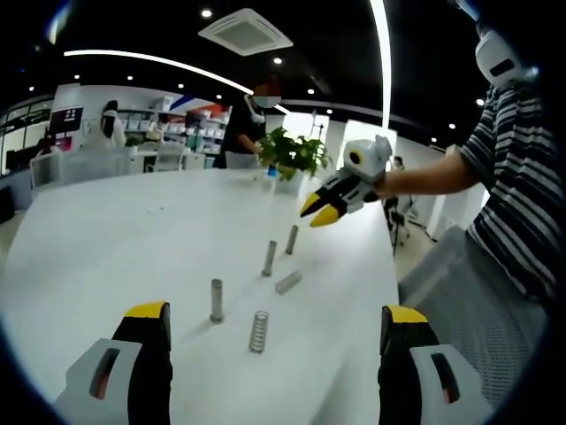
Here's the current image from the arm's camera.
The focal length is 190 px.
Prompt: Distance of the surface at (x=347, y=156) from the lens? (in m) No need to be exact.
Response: 0.30

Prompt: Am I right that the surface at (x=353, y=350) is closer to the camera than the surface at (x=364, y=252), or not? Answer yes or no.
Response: yes

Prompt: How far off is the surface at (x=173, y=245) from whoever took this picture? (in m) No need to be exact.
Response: 0.30

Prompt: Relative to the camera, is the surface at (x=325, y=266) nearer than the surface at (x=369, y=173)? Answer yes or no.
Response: no

